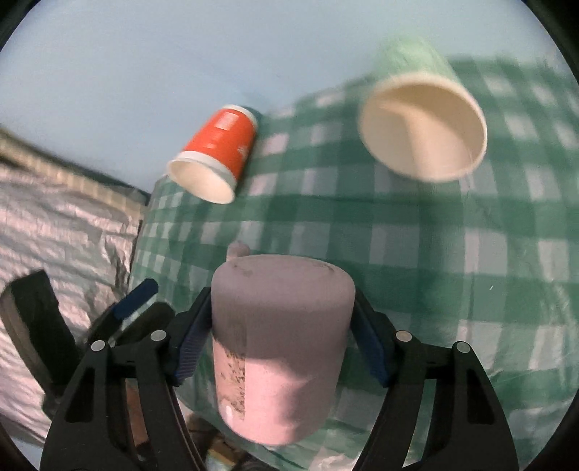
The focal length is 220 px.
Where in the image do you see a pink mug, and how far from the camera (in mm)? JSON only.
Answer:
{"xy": [279, 348], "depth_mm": 76}

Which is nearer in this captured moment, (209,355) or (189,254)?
(209,355)

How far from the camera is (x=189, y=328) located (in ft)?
0.261

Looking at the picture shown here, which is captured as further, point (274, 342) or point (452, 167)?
point (452, 167)

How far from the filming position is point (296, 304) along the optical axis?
0.079 meters

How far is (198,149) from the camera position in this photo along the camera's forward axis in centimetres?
21.1

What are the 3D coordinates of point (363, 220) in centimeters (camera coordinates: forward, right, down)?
(16.3, 6.3, -1.2)

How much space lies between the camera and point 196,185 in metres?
0.274

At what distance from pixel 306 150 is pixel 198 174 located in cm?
14.2

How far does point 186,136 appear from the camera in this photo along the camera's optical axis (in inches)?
13.59

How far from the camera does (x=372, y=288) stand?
5.62 inches

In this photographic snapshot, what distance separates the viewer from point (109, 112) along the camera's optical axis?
0.876ft

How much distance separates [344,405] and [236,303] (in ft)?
0.398

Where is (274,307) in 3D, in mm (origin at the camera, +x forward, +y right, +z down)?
(78, -2, 26)

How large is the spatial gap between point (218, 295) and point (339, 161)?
16.1 cm

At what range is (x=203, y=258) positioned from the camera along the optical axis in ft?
0.862

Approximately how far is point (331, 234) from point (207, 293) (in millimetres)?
109

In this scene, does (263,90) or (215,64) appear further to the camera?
(263,90)
